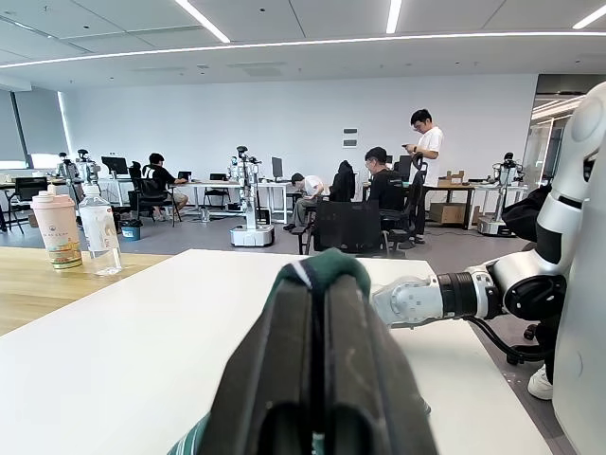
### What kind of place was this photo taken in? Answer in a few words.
An open office or robotics lab

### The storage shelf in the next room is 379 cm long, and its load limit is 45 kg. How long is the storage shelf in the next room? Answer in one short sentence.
The storage shelf is 379 cm long.

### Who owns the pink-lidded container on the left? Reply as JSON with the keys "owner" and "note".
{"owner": null, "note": "The photo does not show who owns it, so I can't tell."}

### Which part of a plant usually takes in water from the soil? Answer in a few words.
The roots

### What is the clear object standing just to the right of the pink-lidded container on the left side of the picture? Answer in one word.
Bottle

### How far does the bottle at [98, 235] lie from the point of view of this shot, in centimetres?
63.9 cm.

